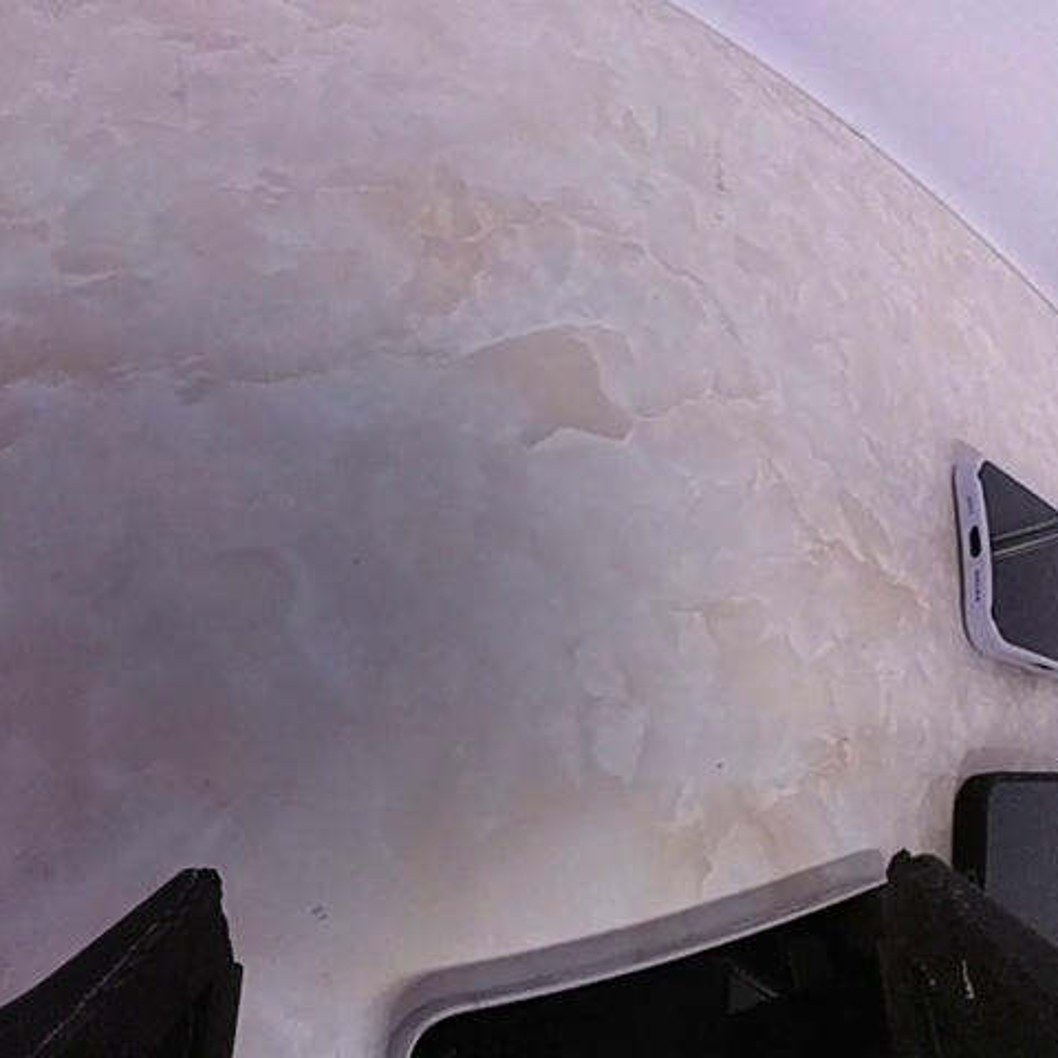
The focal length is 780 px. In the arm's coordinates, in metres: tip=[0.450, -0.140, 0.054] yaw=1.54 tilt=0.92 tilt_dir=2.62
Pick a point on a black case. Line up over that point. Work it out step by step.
Black case: at (1037, 838)
Going straight down, the gripper lands at: (424, 878)
Offset right in the picture ≈ 0.224 m
Offset up in the picture ≈ -0.018 m (as if seen from straight overhead; perspective puts the point's pixel above the landing spot)
Picture right, in the arm's axes = (cos(yaw), sin(yaw)) = (cos(1.54), sin(1.54)) = (0.031, 1.000)
Picture up, in the arm's axes = (-sin(yaw), cos(yaw)) = (-1.000, 0.031)
Move = offset right × picture right + offset up × picture up = 0.224 × (0.031, 1.000) + (-0.018) × (-1.000, 0.031) = (0.025, 0.223) m
Target = tip + move = (0.450, -0.140) + (0.025, 0.223) = (0.475, 0.083) m
Distance to move = √(0.025² + 0.223²) = 0.224 m
Lined up before the move (within 0.02 m)? 0.224 ≥ 0.02, so no
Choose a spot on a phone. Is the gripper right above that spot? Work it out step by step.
Phone: at (1041, 594)
Going straight down, the gripper lands at: (424, 878)
Offset right in the picture ≈ 0.243 m
Offset up in the picture ≈ 0.075 m
Picture right, in the arm's axes = (cos(yaw), sin(yaw)) = (cos(1.54), sin(1.54)) = (0.031, 1.000)
Picture up, in the arm's axes = (-sin(yaw), cos(yaw)) = (-1.000, 0.031)
Move = offset right × picture right + offset up × picture up = 0.243 × (0.031, 1.000) + 0.075 × (-1.000, 0.031) = (-0.067, 0.245) m
Target = tip + move = (0.450, -0.140) + (-0.067, 0.245) = (0.383, 0.105) m
Distance to move = √((-0.067)² + 0.245²) = 0.254 m
Lined up (within 0.02 m)? 0.254 ≥ 0.02, so no
